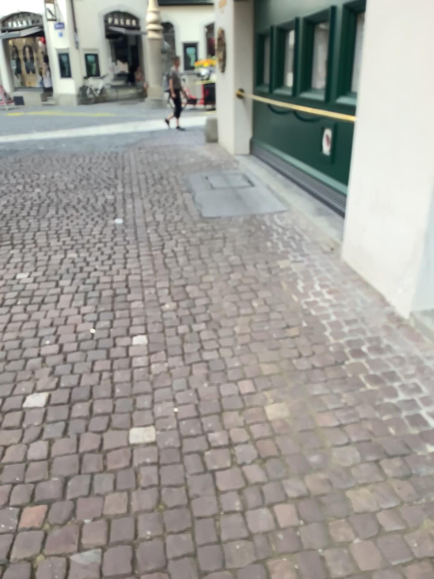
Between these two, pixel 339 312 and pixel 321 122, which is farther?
pixel 321 122

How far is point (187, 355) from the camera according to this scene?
104 inches

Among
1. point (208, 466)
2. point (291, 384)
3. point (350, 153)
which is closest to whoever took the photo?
point (208, 466)

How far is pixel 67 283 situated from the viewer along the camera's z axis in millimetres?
3562

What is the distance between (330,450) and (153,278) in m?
1.99

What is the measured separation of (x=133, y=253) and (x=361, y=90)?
2.14m

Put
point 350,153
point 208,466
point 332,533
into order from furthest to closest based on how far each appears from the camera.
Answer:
1. point 350,153
2. point 208,466
3. point 332,533

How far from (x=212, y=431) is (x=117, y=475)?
0.44 metres

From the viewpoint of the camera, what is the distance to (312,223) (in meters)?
4.39

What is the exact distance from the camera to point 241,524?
1683mm

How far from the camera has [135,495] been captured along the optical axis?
5.95ft

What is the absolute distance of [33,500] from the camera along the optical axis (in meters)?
1.80

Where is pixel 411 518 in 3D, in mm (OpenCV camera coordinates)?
(678, 814, 1658)

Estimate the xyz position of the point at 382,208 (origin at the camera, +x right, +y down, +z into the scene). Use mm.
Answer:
(1048, -474, 3018)

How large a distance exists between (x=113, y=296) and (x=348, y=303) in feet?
5.20

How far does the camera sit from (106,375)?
2506mm

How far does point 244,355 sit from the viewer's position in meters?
2.61

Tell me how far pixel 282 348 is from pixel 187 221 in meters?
2.34

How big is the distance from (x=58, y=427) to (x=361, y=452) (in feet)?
4.33

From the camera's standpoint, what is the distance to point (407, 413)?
2111 millimetres

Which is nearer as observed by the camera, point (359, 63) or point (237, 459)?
point (237, 459)

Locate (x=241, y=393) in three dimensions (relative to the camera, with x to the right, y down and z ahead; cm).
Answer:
(13, 54, 232)
